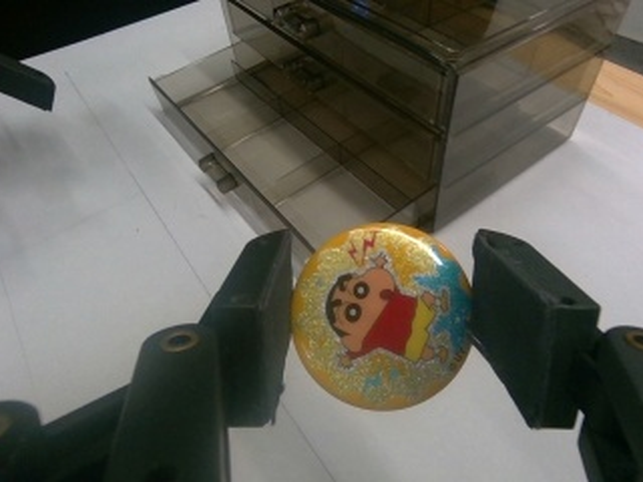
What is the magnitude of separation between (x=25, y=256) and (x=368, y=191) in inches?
8.34

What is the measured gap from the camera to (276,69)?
0.326 m

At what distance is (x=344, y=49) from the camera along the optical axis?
0.751 ft

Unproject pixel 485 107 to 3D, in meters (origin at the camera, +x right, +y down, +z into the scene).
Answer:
(0.076, -0.062, 0.197)

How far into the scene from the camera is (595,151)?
27.8cm

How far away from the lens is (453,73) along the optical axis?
171 mm

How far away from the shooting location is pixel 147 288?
0.813 feet

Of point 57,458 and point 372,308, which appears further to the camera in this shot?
point 372,308

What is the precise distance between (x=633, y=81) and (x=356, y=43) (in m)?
0.282

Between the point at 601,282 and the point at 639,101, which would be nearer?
the point at 601,282

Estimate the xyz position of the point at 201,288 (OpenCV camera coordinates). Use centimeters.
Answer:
(-6.5, 2.6, 24.4)

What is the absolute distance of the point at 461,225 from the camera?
9.89 inches

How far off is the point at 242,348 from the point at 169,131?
0.981ft

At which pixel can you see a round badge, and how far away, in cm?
(382, 316), 8.5 cm

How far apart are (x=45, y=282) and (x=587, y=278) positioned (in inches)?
11.82

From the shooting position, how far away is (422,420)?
188mm

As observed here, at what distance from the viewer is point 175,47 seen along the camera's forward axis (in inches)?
16.32
